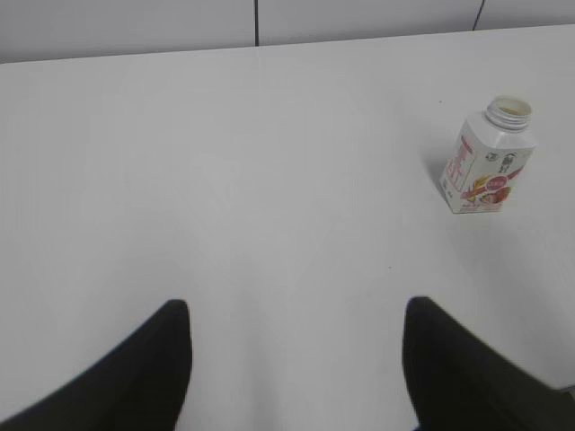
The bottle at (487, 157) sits 408 millimeters from the camera.
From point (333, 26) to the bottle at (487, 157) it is 415 millimeters.
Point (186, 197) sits 487 millimeters from the camera.
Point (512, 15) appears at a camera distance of 773 millimeters.
